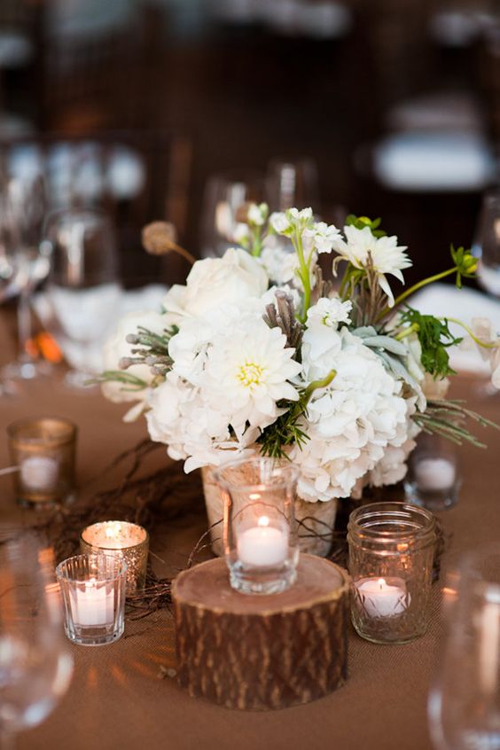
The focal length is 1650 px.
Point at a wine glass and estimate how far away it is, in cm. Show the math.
Pixel: (82, 288)
Endpoints: (82, 210), (83, 386)
Apparent span = sqrt((83 - 82)^2 + (386 - 210)^2) = 176 px
Real span ≈ 21.7 cm
Distance = focal length * real span / apparent span = 1650 * 21.7 / 176 = 203.4 cm
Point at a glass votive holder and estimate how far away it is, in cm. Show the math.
Pixel: (260, 525)
Endpoints: (254, 459), (263, 592)
Apparent span = sqrt((263 - 254)^2 + (592 - 459)^2) = 133 px
Real span ≈ 10.1 cm
Distance = focal length * real span / apparent span = 1650 * 10.1 / 133 = 125.3 cm
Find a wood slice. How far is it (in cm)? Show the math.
Pixel: (262, 637)
Endpoints: (177, 641), (346, 632)
Apparent span = sqrt((346 - 177)^2 + (641 - 632)^2) = 169 px
Real span ≈ 12.5 cm
Distance = focal length * real span / apparent span = 1650 * 12.5 / 169 = 122.0 cm
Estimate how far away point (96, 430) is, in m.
1.83
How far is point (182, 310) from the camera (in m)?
1.45
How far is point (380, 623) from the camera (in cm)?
131.4
